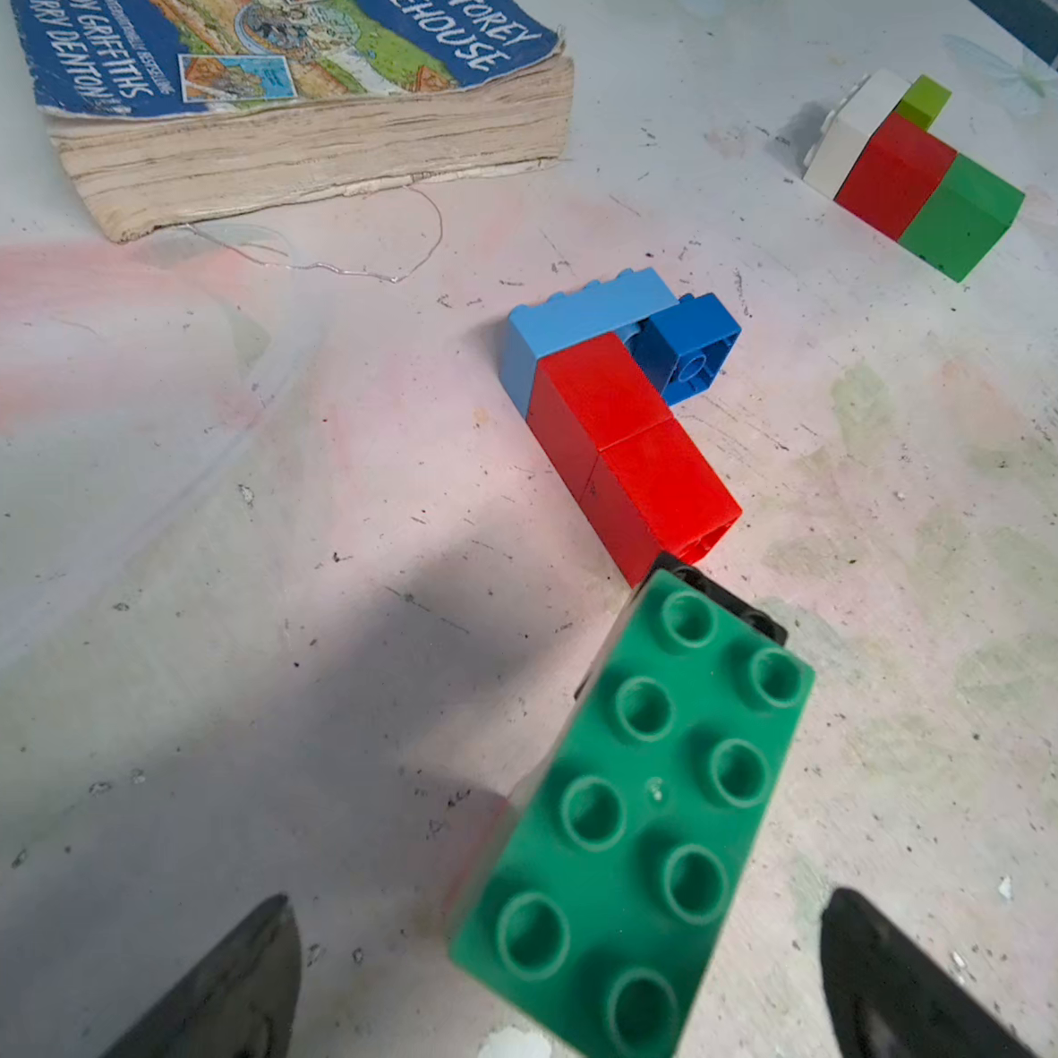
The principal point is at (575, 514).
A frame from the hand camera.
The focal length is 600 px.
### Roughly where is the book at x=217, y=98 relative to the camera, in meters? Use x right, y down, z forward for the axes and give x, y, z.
(-0.122, -0.154, 0.215)

